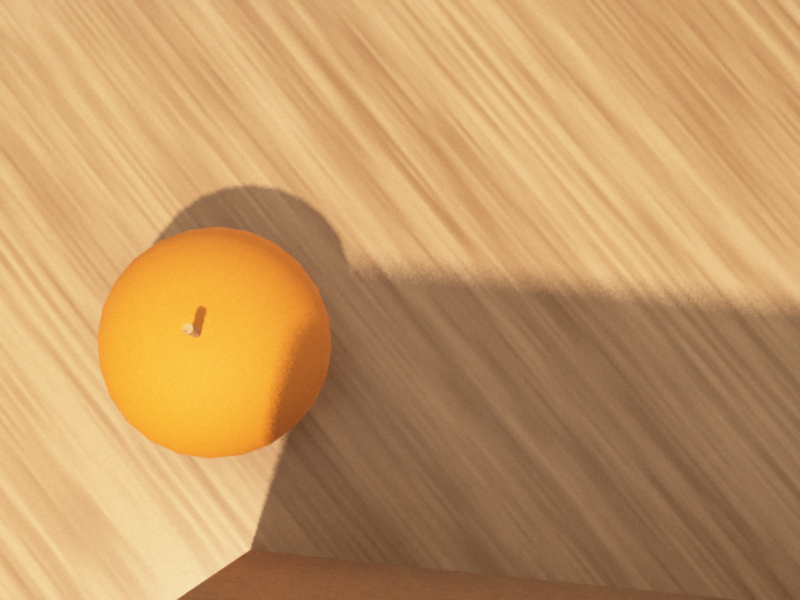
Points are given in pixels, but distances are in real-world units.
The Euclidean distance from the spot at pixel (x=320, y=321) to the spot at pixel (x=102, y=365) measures 5.7 cm.
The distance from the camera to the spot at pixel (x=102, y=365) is 29.0 cm.
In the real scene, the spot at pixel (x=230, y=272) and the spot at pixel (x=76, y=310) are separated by 7.5 cm, point to point.
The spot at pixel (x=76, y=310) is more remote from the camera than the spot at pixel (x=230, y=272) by 5.2 cm.
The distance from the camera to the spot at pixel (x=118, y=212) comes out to 33.7 cm.
